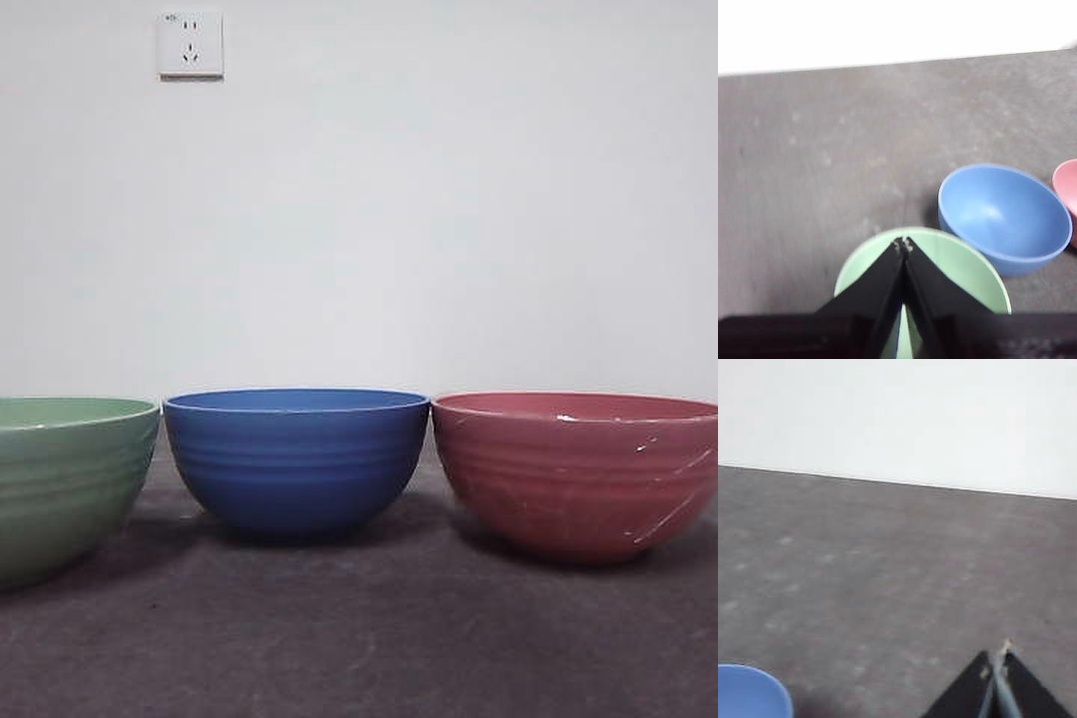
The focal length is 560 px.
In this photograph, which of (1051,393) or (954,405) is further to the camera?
(954,405)

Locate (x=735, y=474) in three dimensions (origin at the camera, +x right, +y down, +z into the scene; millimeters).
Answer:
(-256, -103, 977)

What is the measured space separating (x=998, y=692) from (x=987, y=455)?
729mm

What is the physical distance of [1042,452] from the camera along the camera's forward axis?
0.775 metres

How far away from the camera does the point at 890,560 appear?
2.280 ft

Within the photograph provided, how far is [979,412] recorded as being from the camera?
2.573 feet

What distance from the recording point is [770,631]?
602 millimetres

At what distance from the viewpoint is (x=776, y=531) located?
2.594 feet

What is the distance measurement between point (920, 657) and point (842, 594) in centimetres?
14.3

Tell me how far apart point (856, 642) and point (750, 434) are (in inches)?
20.02

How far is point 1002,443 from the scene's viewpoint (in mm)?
794

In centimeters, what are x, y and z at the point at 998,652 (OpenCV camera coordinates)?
(9.3, 10.7, 52.0)

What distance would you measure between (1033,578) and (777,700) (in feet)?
1.039

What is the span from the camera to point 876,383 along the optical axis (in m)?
0.827

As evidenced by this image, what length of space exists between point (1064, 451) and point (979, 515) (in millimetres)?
147

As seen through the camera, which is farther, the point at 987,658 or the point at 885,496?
the point at 885,496

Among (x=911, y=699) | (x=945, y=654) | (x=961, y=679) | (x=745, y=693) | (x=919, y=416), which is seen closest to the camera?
(x=961, y=679)

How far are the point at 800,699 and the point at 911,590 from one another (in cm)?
17.8

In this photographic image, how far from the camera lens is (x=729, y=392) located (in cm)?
93.4

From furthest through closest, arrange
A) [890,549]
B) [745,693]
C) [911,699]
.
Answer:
[890,549] → [911,699] → [745,693]

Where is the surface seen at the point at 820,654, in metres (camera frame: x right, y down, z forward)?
(-0.073, 0.112, 0.563)

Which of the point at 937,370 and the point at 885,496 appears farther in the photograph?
the point at 885,496

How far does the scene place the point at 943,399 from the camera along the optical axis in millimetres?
798
